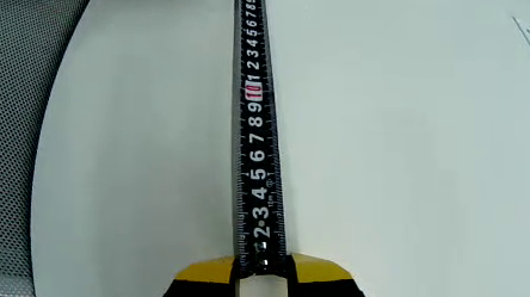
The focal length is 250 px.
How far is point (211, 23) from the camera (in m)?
0.185
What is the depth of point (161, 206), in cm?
13.9
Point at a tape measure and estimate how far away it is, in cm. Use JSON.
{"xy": [262, 245], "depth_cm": 11.4}
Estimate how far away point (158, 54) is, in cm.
17.8
